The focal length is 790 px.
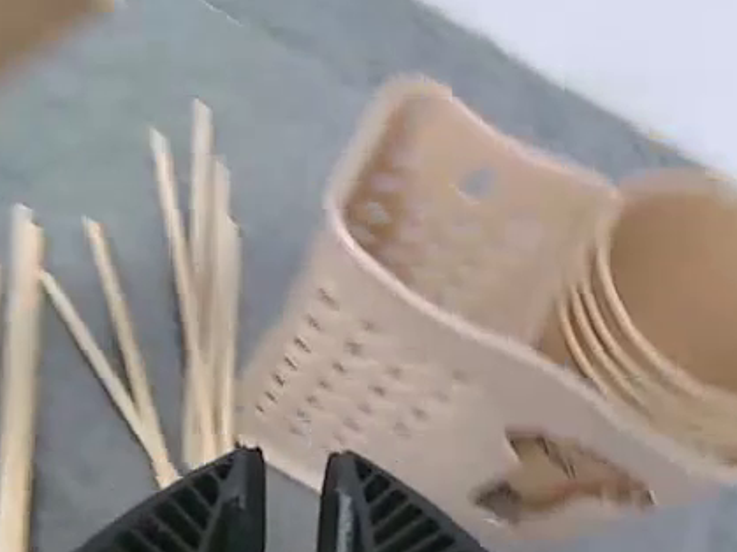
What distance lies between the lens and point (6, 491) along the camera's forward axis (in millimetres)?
290

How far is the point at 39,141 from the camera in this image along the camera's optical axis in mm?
360

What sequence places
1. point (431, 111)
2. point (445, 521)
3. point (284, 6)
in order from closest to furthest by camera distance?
point (445, 521) → point (431, 111) → point (284, 6)

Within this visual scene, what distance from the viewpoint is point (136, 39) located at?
40.0 centimetres

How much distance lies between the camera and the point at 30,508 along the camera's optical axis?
0.292 m

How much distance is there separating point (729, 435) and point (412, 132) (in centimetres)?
13.3

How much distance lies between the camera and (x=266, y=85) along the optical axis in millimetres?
411

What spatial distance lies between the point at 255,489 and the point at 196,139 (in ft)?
0.948

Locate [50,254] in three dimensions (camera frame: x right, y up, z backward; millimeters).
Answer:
(-138, 10, -338)

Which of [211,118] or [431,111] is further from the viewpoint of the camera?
[211,118]

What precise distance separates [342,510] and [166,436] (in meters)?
0.220

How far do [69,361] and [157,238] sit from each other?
69mm

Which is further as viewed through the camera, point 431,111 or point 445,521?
point 431,111

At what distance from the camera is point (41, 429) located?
1.003 ft

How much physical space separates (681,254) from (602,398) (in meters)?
0.069

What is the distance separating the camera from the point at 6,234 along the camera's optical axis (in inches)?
13.22

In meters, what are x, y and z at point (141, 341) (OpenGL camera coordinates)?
(-0.097, -0.028, -0.333)

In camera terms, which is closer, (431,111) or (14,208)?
(431,111)

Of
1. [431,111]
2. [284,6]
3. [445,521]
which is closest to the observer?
[445,521]

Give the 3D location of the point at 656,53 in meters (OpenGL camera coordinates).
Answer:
(0.180, 0.139, -0.519)

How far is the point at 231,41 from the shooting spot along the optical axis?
41.7 centimetres

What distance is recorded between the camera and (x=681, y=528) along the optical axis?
1.221ft

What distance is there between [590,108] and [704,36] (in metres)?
0.094
